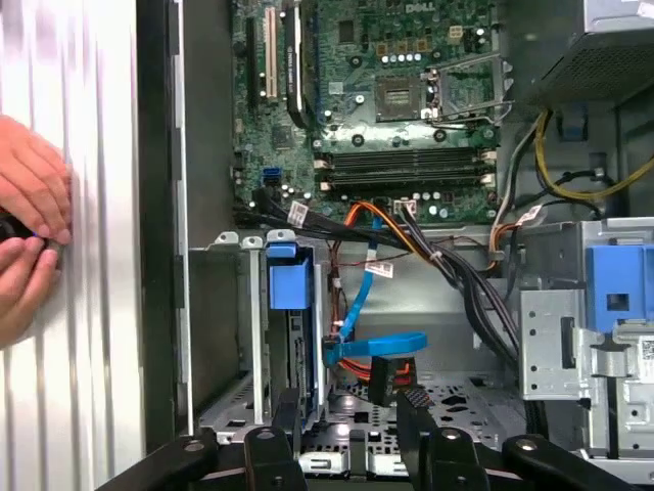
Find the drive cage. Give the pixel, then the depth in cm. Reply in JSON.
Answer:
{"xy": [230, 339], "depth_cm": 37.7}

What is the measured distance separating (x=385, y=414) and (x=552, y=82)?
27.7 centimetres

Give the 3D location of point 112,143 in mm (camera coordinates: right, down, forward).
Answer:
(-228, -115, 434)

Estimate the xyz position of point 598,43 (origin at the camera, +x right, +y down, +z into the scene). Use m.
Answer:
(0.161, -0.122, 0.236)

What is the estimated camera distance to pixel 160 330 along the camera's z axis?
9.35 inches

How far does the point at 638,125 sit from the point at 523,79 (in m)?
0.113

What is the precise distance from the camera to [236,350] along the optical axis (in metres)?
0.391

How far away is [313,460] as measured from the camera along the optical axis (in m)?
0.232

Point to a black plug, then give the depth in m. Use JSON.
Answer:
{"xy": [387, 373], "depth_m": 0.209}

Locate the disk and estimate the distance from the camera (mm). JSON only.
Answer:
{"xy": [288, 282], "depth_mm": 246}

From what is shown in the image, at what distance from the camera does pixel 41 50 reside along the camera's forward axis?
1.462 feet

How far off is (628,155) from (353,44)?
26.6cm

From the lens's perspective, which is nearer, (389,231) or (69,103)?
(389,231)

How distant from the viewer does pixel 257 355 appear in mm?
250

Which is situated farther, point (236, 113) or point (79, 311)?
point (79, 311)

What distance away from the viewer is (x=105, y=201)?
0.435 m

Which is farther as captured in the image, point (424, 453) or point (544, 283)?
point (544, 283)

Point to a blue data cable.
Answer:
[377,343]

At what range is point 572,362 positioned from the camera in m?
0.221

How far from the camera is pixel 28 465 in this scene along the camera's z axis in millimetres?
442

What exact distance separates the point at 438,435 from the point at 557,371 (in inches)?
5.80
